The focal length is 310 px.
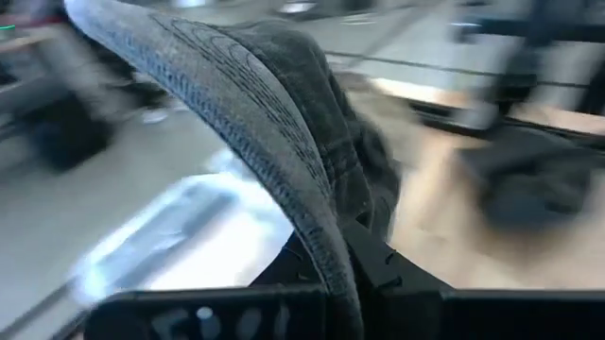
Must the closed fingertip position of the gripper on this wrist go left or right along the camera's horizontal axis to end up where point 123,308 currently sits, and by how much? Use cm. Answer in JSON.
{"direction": "left", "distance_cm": 3.1}

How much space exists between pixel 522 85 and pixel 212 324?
2.159ft

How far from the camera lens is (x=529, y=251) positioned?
44.0 cm

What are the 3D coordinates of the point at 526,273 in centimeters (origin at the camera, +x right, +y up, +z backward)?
(30.4, -13.8, -41.6)

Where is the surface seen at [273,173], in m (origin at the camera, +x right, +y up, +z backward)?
(-0.007, 0.000, -0.066)

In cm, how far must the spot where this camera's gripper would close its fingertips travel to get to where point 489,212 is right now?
45.2

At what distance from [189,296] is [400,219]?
49.3 centimetres

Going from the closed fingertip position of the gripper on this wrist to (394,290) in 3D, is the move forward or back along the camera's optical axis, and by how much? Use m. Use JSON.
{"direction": "back", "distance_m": 0.052}

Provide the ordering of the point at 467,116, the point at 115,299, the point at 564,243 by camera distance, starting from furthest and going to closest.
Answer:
the point at 467,116
the point at 564,243
the point at 115,299

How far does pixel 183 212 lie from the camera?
51.8cm

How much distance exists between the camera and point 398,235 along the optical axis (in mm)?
473

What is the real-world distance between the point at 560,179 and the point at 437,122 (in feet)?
0.808

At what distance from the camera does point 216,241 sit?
0.502 meters

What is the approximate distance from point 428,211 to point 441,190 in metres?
0.059

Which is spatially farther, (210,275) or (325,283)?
(210,275)

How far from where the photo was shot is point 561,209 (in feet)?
1.392

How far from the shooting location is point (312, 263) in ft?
0.223

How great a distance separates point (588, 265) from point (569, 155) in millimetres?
177

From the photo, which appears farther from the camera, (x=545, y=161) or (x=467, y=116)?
(x=467, y=116)

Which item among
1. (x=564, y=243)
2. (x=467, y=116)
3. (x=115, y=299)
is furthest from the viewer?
(x=467, y=116)

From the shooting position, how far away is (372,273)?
0.066 meters

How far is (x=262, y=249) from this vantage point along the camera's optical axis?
1.577ft

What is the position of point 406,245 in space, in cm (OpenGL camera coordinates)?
(15.4, -10.9, -46.1)

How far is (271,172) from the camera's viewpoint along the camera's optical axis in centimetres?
6.6

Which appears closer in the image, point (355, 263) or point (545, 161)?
point (355, 263)

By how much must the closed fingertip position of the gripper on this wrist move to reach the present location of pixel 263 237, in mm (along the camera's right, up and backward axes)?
(-78, -86, -387)
